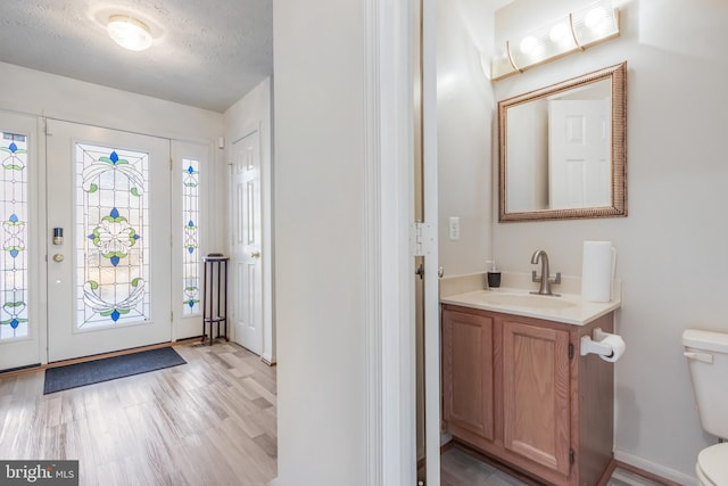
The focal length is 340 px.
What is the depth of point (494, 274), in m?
2.06
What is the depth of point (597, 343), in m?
1.34
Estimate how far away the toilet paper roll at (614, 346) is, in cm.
135.4
